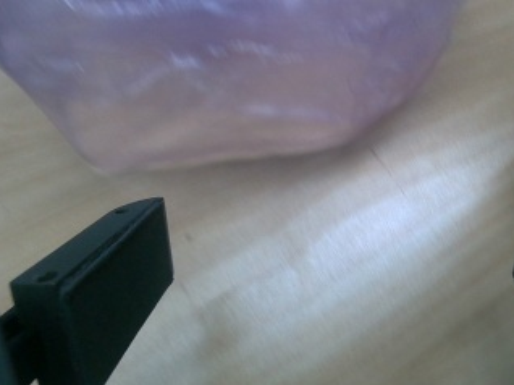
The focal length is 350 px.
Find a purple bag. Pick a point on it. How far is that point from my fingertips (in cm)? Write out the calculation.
Where the fingertips would meet: pixel (340, 217), depth ≈ 11.4 cm
Purple bag: pixel (173, 83), depth ≈ 17.9 cm
Forward = object depth − fingertip depth = 17.9 − 11.4 = 6.5 cm
Right of the fingertips ≈ -7.9 cm
Down from the fingertips ≈ -6.4 cm
Total distance = √(forward² + right² + down²) = √(6.5² + (-7.9)² + (-6.4)²) = 12.1 cm
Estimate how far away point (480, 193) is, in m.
0.152
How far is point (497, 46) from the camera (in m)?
0.198
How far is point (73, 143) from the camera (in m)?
0.162
